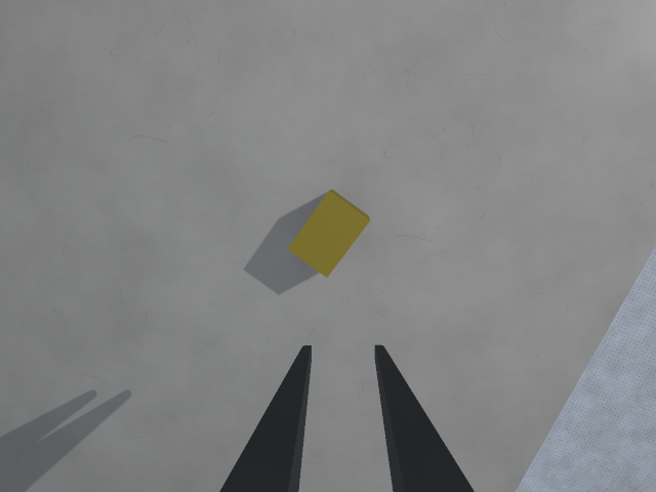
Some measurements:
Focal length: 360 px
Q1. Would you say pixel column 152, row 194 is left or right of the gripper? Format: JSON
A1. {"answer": "left"}

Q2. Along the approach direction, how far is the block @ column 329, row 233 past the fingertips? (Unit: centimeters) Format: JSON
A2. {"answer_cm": 11.1}

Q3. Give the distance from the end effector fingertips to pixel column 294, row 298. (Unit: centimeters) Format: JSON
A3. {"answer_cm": 14.7}

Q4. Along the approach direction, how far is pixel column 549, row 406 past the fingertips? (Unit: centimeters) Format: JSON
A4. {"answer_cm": 11.5}

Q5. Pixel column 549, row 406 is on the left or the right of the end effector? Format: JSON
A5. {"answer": "right"}

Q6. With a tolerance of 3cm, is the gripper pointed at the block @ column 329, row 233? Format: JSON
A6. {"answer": true}

